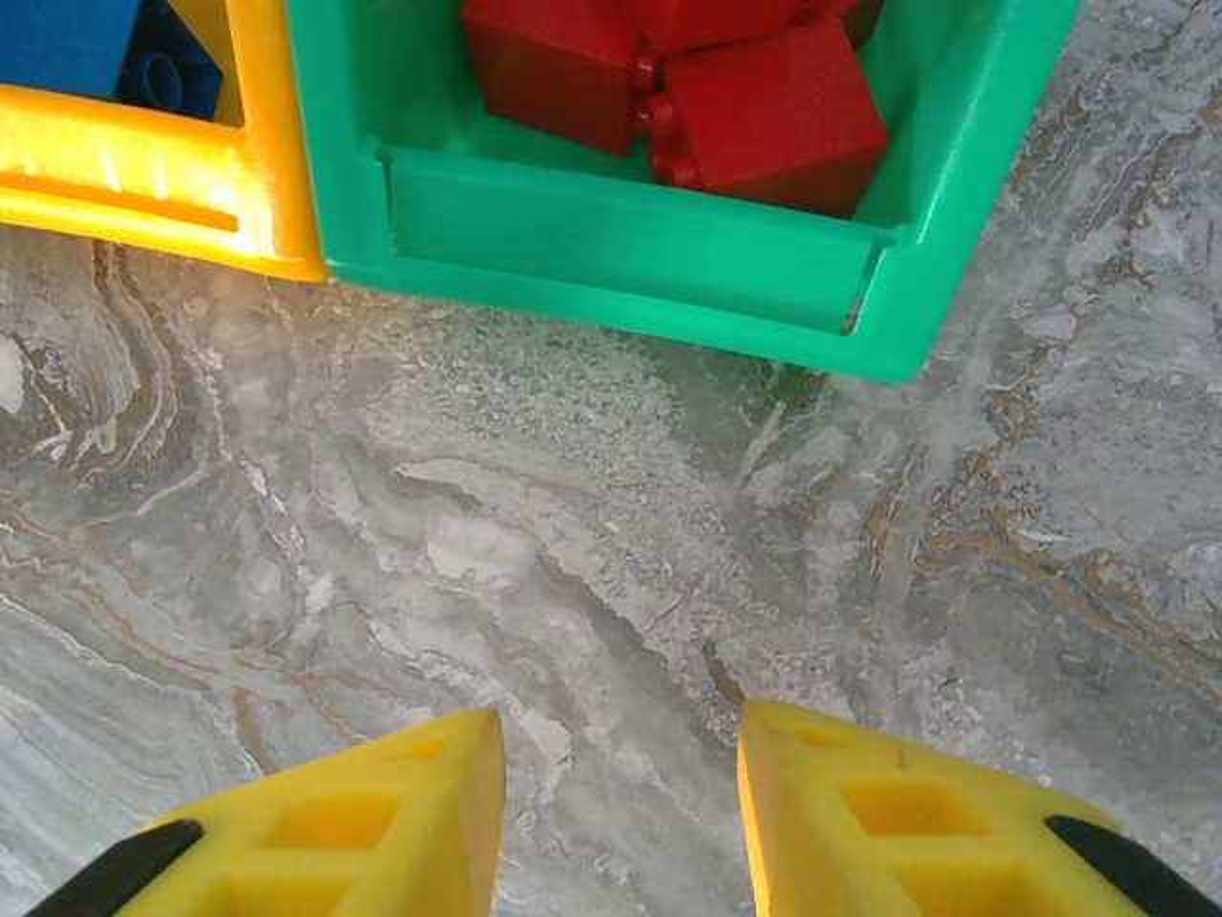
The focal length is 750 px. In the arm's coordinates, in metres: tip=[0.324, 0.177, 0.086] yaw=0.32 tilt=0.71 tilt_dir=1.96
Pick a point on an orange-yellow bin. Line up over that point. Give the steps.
Orange-yellow bin: at (121, 172)
Spot straight below the gripper: (641, 710)
Gap right in the image ≈ -0.101 m
Gap up in the image ≈ 0.107 m
Image right, in the arm's axes = (cos(yaw), sin(yaw)) = (cos(0.32), sin(0.32)) = (0.949, 0.315)
Image up, in the arm's axes = (-sin(yaw), cos(yaw)) = (-0.315, 0.949)
Move = gap right × image right + gap up × image up = -0.101 × (0.949, 0.315) + 0.107 × (-0.315, 0.949) = (-0.130, 0.070) m
New position = tip + move = (0.324, 0.177) + (-0.130, 0.070) = (0.194, 0.247) m
Distance to move = √((-0.130)² + 0.070²) = 0.148 m
Lined up before moving (within 0.02 m)? 0.148 ≥ 0.02, so no
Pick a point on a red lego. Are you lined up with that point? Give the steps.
Red lego: at (566, 67)
Spot straight below the gripper: (641, 710)
Gap right in the image ≈ -0.012 m
Gap up in the image ≈ 0.136 m
Image right, in the arm's axes = (cos(yaw), sin(yaw)) = (cos(0.32), sin(0.32)) = (0.949, 0.315)
Image up, in the arm's axes = (-sin(yaw), cos(yaw)) = (-0.315, 0.949)
Move = gap right × image right + gap up × image up = -0.012 × (0.949, 0.315) + 0.136 × (-0.315, 0.949) = (-0.054, 0.125) m
New position = tip + move = (0.324, 0.177) + (-0.054, 0.125) = (0.270, 0.302) m
Distance to move = √((-0.054)² + 0.125²) = 0.136 m
Lined up (within 0.02 m)? 0.136 ≥ 0.02, so no
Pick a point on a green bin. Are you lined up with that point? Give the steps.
Green bin: at (451, 201)
Spot straight below the gripper: (641, 710)
Gap right in the image ≈ -0.031 m
Gap up in the image ≈ 0.094 m
Image right, in the arm's axes = (cos(yaw), sin(yaw)) = (cos(0.32), sin(0.32)) = (0.949, 0.315)
Image up, in the arm's axes = (-sin(yaw), cos(yaw)) = (-0.315, 0.949)
Move = gap right × image right + gap up × image up = -0.031 × (0.949, 0.315) + 0.094 × (-0.315, 0.949) = (-0.059, 0.079) m
New position = tip + move = (0.324, 0.177) + (-0.059, 0.079) = (0.265, 0.256) m
Distance to move = √((-0.059)² + 0.079²) = 0.099 m
Lined up (within 0.02 m)? 0.099 ≥ 0.02, so no
